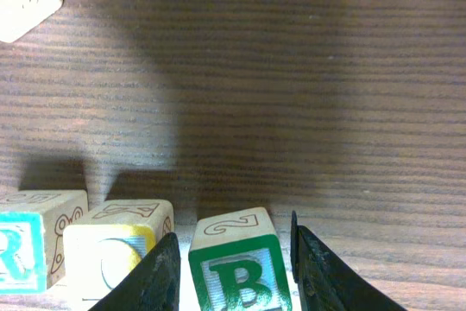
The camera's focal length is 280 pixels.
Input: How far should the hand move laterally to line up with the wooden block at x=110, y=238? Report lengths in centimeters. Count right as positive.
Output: -3.9
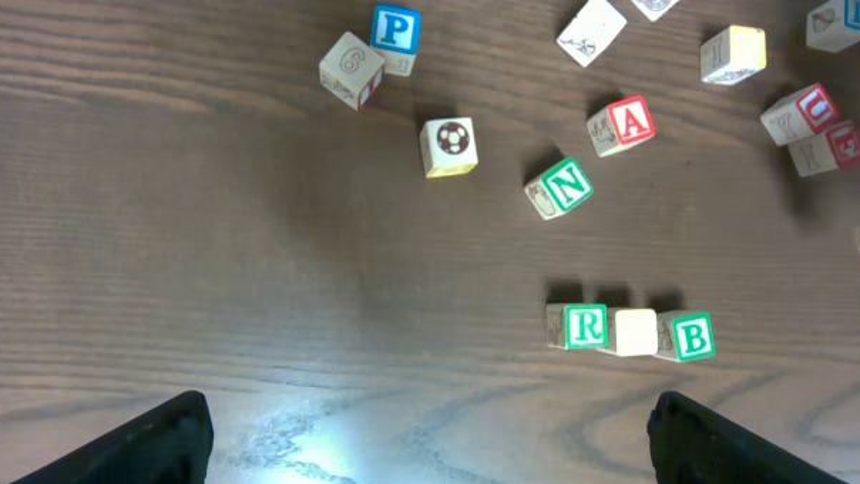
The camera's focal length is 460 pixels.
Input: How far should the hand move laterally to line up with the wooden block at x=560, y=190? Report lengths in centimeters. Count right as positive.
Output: 8.9
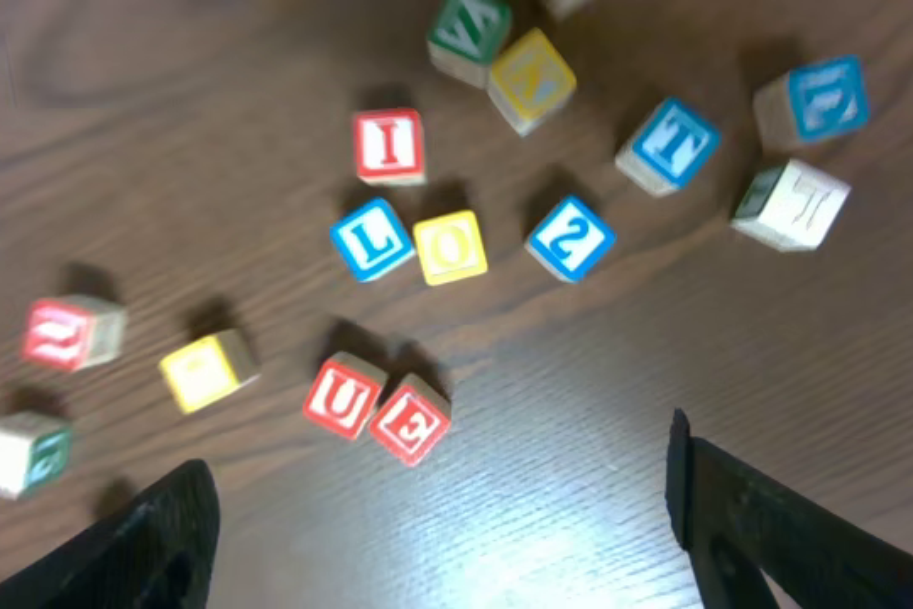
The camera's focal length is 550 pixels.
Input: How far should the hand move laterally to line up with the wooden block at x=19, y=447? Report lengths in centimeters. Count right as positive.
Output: -21.2
